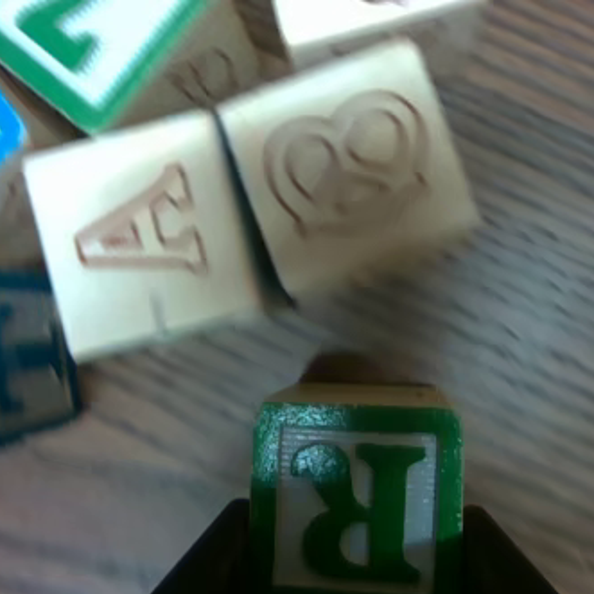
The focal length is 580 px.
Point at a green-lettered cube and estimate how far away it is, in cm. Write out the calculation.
Pixel: (130, 61)
Endpoints: (4, 66), (257, 66)
Apparent size = 257 − 4 = 253 px
True size ≈ 4.0 cm
Distance = focal length × true size / apparent size = 580 × 4.0 / 253 = 9.2 cm
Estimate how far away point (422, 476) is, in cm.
7.9
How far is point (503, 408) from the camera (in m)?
0.113
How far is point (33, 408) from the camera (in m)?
0.099
